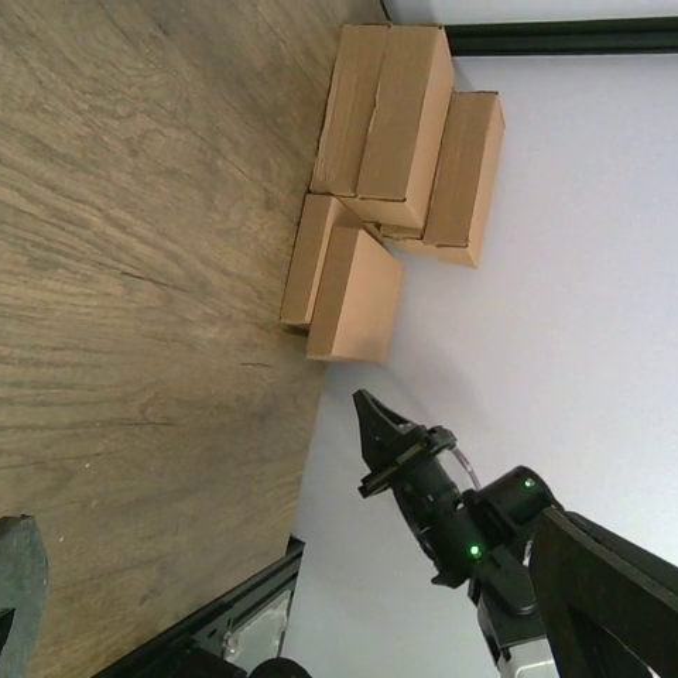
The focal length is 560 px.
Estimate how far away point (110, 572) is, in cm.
41.0
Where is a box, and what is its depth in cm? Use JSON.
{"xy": [356, 304], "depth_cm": 60.1}
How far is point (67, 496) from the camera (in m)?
0.355
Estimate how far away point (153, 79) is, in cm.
35.1
